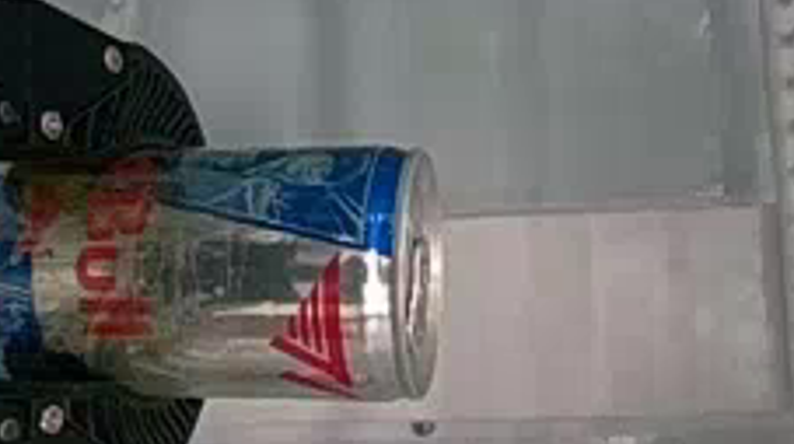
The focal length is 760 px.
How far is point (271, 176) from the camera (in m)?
0.146
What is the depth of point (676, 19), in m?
0.322
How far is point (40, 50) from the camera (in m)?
0.130
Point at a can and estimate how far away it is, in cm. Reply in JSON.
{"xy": [299, 270], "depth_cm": 13.6}
